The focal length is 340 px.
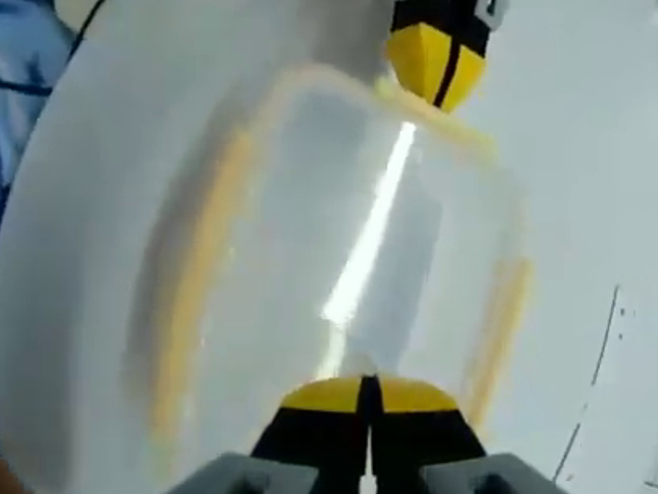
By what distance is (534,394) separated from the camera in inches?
9.88

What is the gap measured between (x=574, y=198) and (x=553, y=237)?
0.183 ft

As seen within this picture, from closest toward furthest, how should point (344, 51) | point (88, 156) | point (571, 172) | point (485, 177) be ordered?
point (88, 156) < point (344, 51) < point (485, 177) < point (571, 172)

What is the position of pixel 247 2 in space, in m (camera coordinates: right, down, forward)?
(-0.060, -0.160, 0.180)

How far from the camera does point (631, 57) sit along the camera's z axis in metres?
0.350

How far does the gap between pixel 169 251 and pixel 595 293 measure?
386 millimetres

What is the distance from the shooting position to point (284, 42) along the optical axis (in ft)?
0.617

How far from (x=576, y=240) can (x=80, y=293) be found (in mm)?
397

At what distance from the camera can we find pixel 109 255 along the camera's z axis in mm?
162

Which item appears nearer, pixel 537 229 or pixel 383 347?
pixel 383 347

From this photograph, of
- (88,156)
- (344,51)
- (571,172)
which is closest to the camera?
(88,156)

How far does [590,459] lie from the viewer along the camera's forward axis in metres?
0.300

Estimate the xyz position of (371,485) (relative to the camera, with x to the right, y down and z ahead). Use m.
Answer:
(0.025, 0.173, 0.202)

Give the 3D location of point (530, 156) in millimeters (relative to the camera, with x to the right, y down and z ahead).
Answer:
(171, -77, 247)

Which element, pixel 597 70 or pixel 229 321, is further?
pixel 597 70

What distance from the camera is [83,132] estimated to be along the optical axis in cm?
15.4

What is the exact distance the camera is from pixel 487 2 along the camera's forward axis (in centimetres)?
13.8

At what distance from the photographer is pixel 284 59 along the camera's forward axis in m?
0.188

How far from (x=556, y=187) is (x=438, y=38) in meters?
0.205

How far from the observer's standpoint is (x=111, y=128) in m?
0.160

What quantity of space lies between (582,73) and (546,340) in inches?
12.38

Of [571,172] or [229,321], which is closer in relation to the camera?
[229,321]

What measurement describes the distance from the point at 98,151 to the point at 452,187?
229 millimetres
